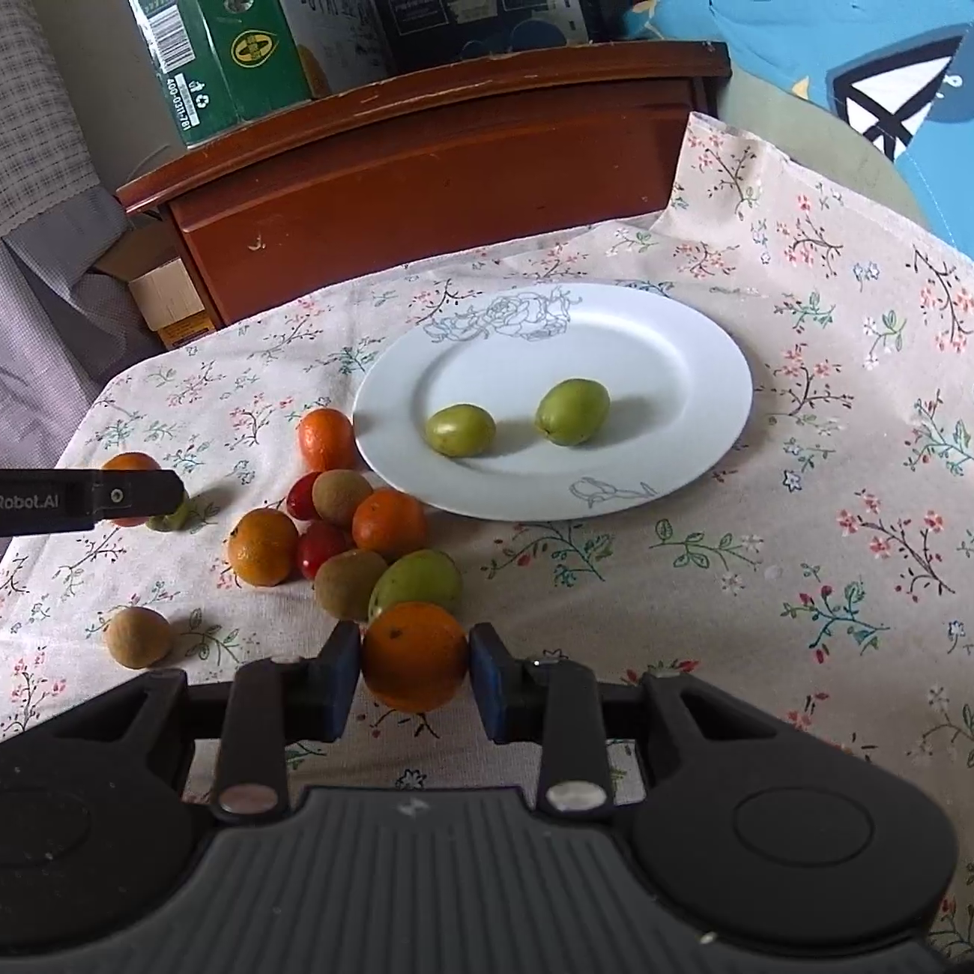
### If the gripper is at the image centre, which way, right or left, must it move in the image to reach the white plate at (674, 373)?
right

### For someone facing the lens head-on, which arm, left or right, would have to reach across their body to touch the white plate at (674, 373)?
right

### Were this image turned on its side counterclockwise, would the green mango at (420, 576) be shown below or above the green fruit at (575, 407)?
below

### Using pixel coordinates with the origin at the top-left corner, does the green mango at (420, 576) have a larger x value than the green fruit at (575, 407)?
no

